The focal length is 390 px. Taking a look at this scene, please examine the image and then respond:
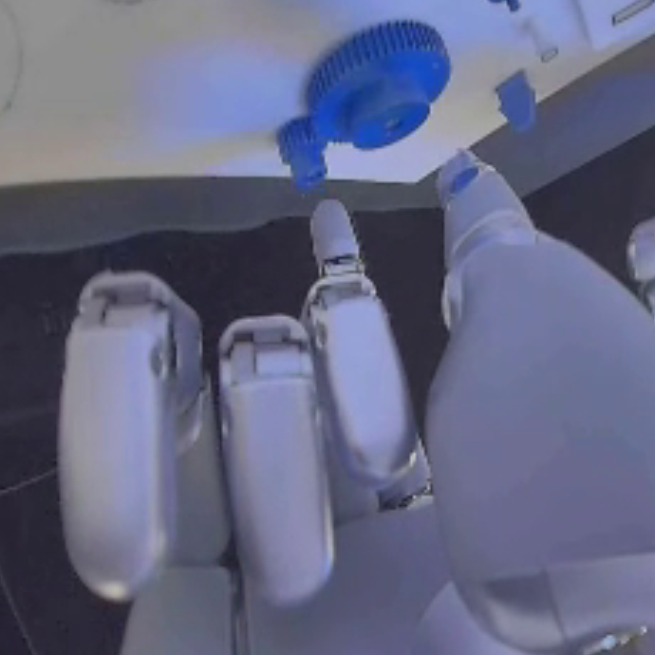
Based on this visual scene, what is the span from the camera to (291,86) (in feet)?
0.453

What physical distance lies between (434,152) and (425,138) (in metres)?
0.032

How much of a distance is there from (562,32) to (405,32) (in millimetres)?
99

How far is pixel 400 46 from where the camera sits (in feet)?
0.385

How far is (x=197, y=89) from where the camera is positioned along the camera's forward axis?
0.396 ft

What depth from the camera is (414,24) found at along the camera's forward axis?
0.120m

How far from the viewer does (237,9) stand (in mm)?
95

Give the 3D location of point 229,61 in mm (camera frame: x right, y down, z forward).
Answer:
(-36, -67, 114)

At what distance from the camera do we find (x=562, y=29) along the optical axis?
0.141m

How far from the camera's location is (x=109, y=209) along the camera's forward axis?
17.0 centimetres

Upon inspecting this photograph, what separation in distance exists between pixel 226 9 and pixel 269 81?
38 mm

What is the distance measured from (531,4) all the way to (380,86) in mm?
74

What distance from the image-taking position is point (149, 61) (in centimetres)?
10.0

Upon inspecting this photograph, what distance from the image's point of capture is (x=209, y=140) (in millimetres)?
153

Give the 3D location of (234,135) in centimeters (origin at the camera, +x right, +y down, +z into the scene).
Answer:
(-4.2, -6.3, 15.6)

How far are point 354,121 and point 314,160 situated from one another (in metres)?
0.028

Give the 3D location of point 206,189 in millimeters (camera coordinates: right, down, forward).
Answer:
(-64, -55, 193)

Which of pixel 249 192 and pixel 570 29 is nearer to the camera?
pixel 570 29

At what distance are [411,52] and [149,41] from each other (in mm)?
86
